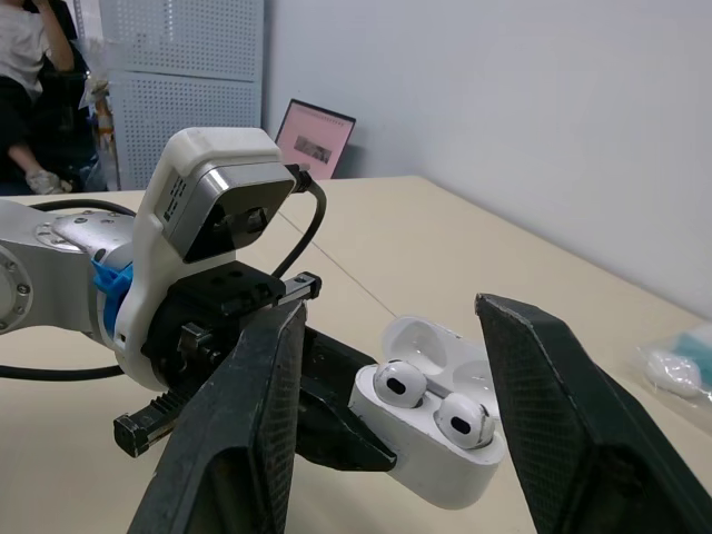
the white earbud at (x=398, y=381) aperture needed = 1.6 cm.
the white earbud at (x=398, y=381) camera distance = 13.8 cm.
